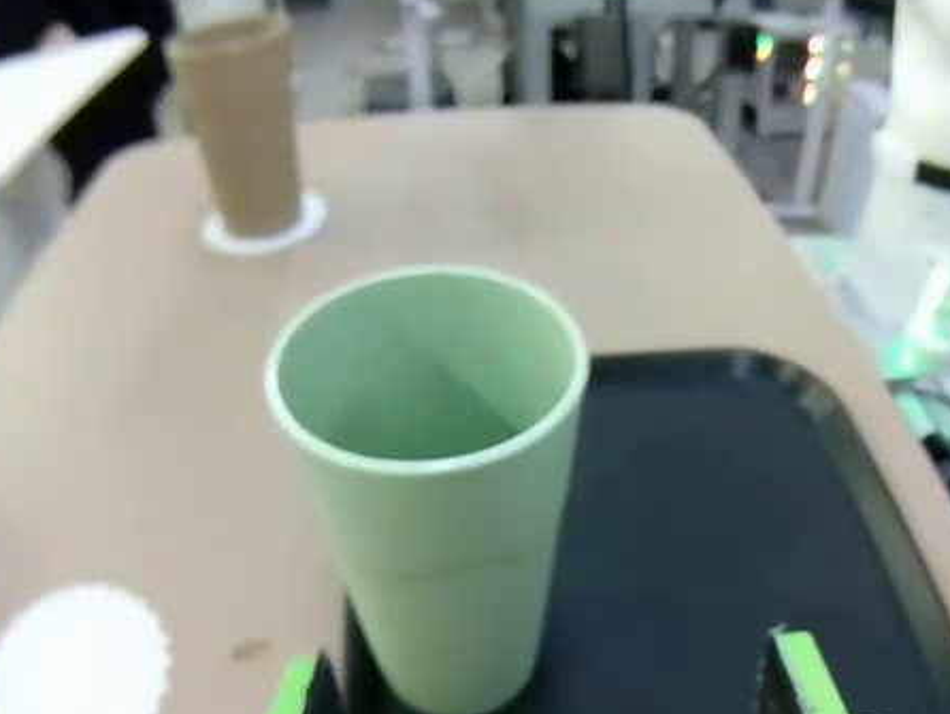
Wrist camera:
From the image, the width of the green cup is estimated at 7.3 cm.
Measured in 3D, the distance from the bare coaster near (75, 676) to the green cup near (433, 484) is 23.4 cm.
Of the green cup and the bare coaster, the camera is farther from the bare coaster.
